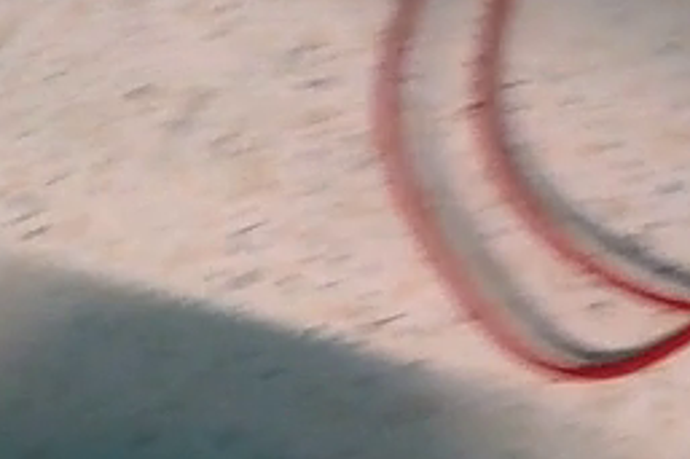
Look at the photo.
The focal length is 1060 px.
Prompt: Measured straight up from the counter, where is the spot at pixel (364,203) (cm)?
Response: ~0.0 cm

